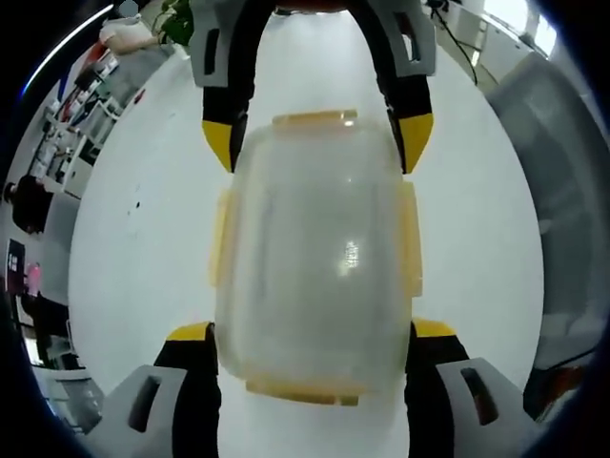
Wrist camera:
- i need the depth for pixel (278, 219)
- 15.4 centimetres
- Can you tell me which is farther away, pixel (438, 343) or pixel (332, 218)?
- pixel (332, 218)
- How far are pixel (464, 142) and pixel (427, 348) from each other?
- 24.3 centimetres
- In terms of distance to the camera, which is greater: pixel (427, 348) or pixel (213, 269)?
- pixel (213, 269)
- Kindly provide the distance between pixel (332, 218) and pixel (213, 269).
- 13.6 centimetres
